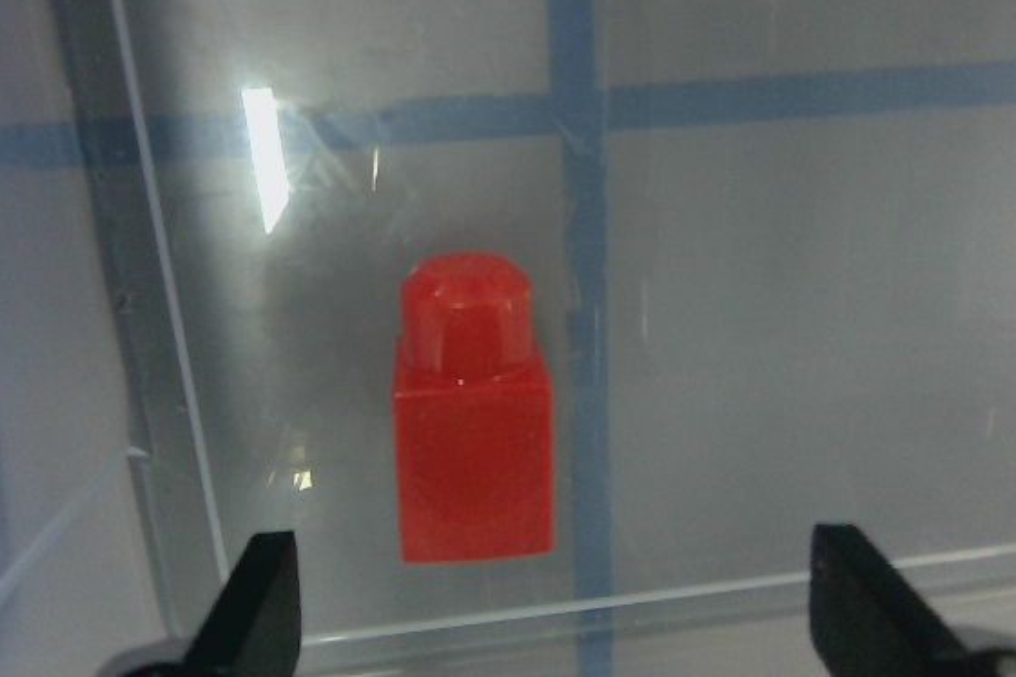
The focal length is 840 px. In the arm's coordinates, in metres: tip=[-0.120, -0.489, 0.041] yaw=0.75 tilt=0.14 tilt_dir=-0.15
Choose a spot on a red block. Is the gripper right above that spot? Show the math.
Red block: at (472, 385)
Going straight down, the gripper lands at: (544, 529)
Gap right in the picture ~ -0.014 m
Gap up in the picture ~ 0.031 m
Picture right, in the arm's axes = (cos(yaw), sin(yaw)) = (cos(0.75), sin(0.75)) = (0.732, 0.682)
Picture up, in the arm's axes = (-sin(yaw), cos(yaw)) = (-0.682, 0.732)
Move = gap right * picture right + gap up * picture up = -0.014 * (0.732, 0.682) + 0.031 * (-0.682, 0.732) = (-0.031, 0.013) m
Target = tip + move = (-0.120, -0.489) + (-0.031, 0.013) = (-0.151, -0.476) m
Distance to move = sqrt((-0.031)**2 + 0.013**2) = 0.034 m
Lined up (within 0.02 m)? 0.034 >= 0.02, so no
